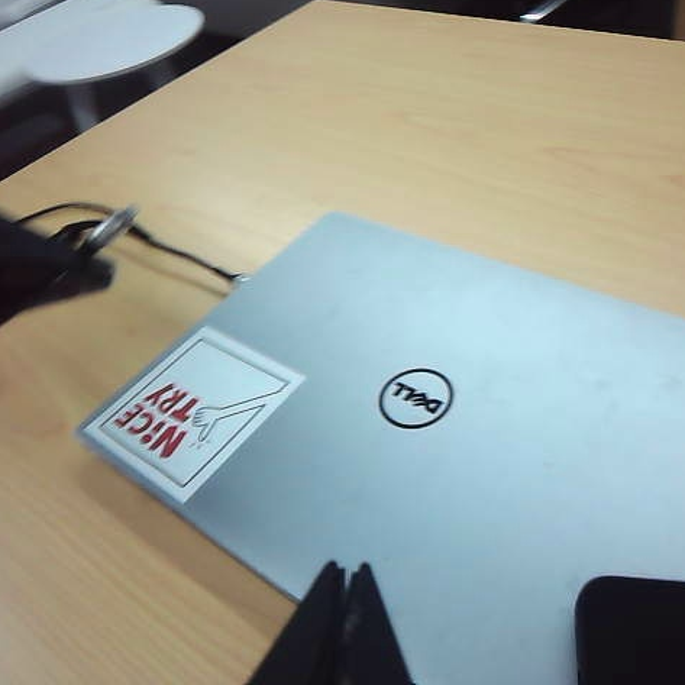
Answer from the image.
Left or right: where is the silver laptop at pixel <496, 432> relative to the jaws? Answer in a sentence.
Relative to the gripper, the silver laptop at pixel <496, 432> is on the right.
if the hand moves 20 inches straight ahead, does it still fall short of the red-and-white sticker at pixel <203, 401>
no
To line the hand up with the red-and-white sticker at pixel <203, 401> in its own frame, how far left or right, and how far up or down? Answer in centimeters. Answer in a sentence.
The sideways and vertical offset from the gripper's axis to the red-and-white sticker at pixel <203, 401> is 11.3 centimeters to the left and 14.3 centimeters down.
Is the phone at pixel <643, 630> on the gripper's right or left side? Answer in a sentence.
With the gripper as reference, the phone at pixel <643, 630> sits to the right.
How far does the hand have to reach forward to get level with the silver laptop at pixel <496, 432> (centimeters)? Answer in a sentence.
Looking down the gripper's axis, the fingertips are behind the silver laptop at pixel <496, 432> by 19.0 centimeters.
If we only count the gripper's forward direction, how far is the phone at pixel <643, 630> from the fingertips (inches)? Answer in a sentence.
Counting only the direction the gripper points, the phone at pixel <643, 630> is ahead of the jaw tips by 3.4 inches.
